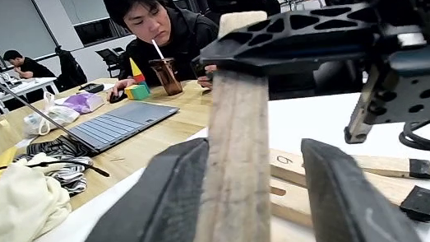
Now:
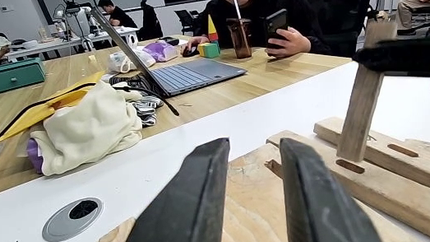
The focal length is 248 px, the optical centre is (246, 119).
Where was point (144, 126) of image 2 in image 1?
[72, 194]
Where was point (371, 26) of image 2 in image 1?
moved
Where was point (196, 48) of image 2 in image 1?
[123, 92]
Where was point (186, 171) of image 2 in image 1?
on the gripper
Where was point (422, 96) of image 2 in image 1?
[328, 107]
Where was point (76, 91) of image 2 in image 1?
out of view
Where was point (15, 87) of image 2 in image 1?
out of view
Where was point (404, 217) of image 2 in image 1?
hidden
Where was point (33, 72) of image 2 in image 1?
out of view
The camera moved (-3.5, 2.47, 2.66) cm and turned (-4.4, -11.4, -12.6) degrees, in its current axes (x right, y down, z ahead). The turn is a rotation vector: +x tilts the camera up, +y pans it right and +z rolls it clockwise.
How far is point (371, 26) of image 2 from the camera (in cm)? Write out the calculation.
Same point in image 1: it moved, so can't triangulate
Estimated depth ~ 22.7 cm
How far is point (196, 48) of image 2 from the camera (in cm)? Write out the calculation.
Same point in image 1: (123, 92)
Lens distortion: small
With the camera's turn undone = (123, 92) rotated by (4.4, 11.4, 12.6) degrees = (188, 56)
Shift in x = 188 - 196 = -8 px, too small to triangulate
Estimated depth ~ 103.2 cm
